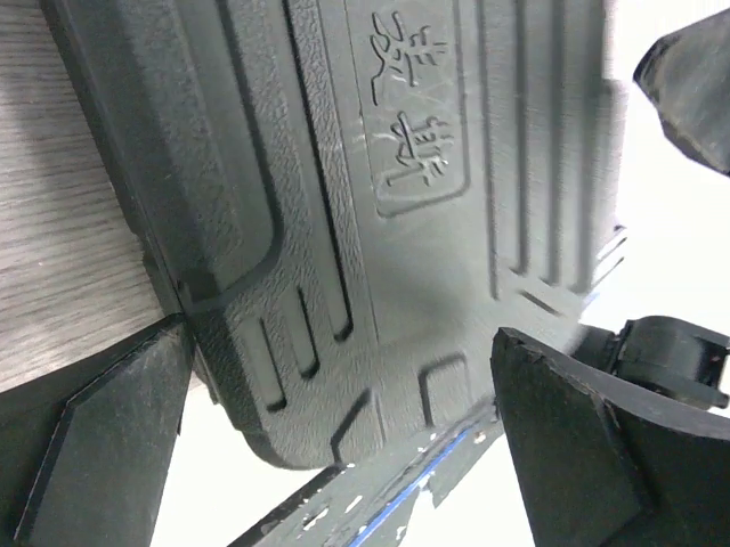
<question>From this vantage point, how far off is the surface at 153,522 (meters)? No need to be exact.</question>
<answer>0.12</answer>
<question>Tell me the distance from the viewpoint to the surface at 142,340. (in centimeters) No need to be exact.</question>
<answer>12</answer>
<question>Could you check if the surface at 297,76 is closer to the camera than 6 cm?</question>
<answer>no</answer>
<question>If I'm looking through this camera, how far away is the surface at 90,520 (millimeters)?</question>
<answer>89</answer>
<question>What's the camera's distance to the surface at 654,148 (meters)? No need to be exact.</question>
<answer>0.66</answer>
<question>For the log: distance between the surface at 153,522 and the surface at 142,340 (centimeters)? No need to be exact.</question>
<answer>4</answer>
